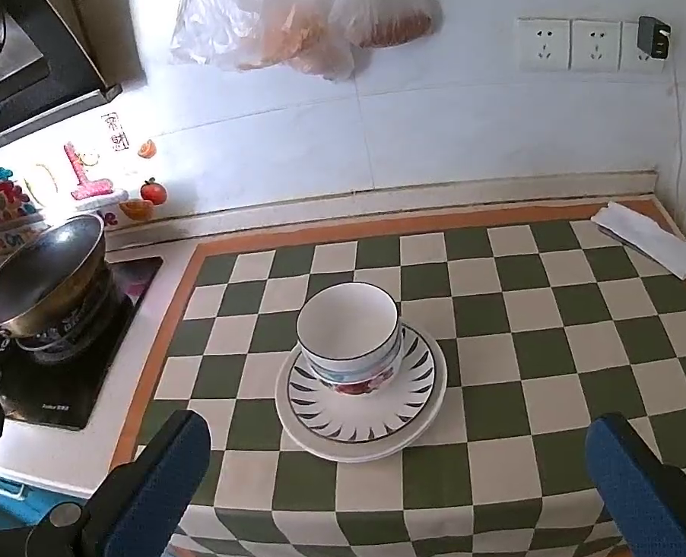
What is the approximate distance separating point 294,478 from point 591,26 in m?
0.785

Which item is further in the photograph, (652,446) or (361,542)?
(361,542)

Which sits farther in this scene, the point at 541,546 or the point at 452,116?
the point at 452,116

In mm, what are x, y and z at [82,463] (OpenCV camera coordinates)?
(-395, 269, 585)

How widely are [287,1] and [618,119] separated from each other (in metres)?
0.589

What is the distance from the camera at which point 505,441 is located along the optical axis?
50.0 centimetres

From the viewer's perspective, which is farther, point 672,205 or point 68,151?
point 68,151

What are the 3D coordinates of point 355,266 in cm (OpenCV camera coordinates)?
(2.1, -2.0, 78.6)

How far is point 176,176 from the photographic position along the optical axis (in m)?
0.877

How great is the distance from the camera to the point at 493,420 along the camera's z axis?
20.62 inches

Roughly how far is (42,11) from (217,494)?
28.31 inches

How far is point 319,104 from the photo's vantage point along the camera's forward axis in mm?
756

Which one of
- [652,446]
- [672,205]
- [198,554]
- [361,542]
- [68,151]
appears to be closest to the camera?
[652,446]

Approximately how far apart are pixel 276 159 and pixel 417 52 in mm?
316

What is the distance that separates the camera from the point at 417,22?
60.8 cm

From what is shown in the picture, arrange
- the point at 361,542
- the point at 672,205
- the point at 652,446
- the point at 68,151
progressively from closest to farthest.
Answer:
the point at 652,446, the point at 361,542, the point at 672,205, the point at 68,151

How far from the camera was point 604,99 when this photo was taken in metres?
0.679

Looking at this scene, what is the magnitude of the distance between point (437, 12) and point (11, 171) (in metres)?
0.974

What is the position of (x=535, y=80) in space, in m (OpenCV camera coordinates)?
(0.310, -0.329, 0.681)

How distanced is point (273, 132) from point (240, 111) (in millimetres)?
71

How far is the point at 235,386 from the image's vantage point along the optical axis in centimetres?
64.7

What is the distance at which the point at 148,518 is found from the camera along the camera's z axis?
0.267 feet

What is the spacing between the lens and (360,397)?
565 mm
